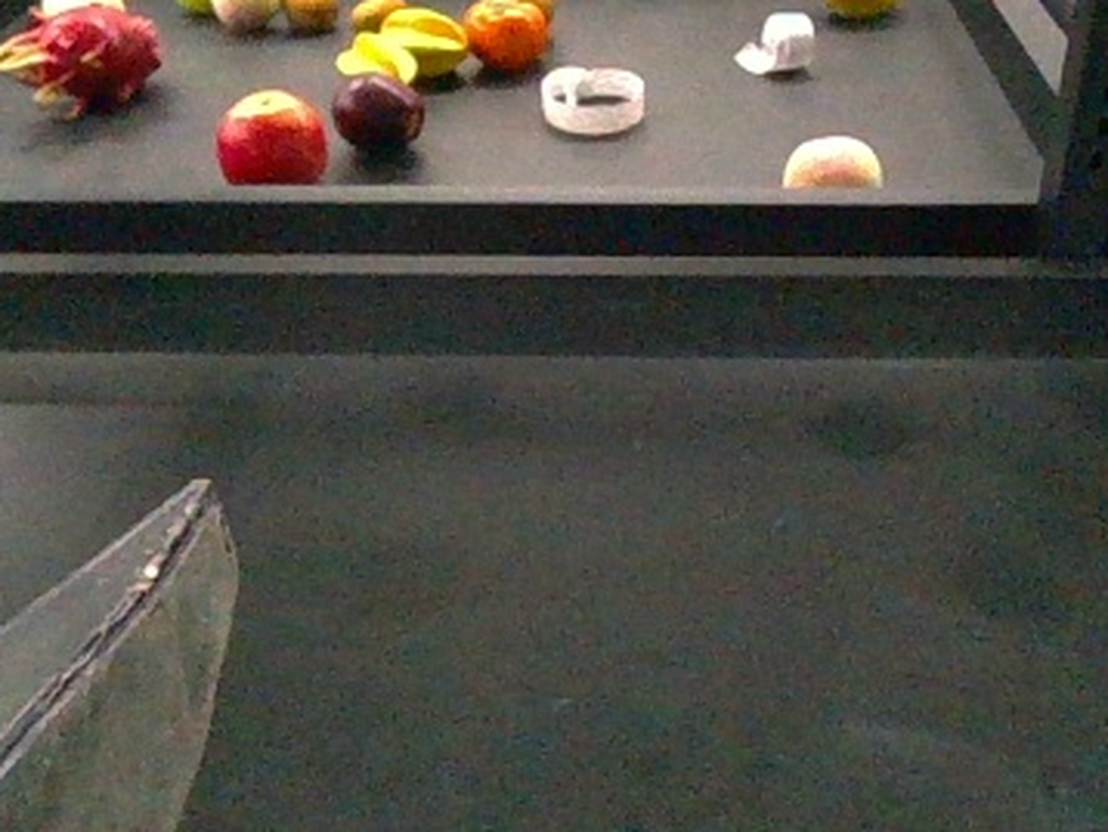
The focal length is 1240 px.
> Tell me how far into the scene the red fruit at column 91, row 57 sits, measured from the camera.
About 126.2 centimetres.
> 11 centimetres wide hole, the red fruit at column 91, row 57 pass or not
No.
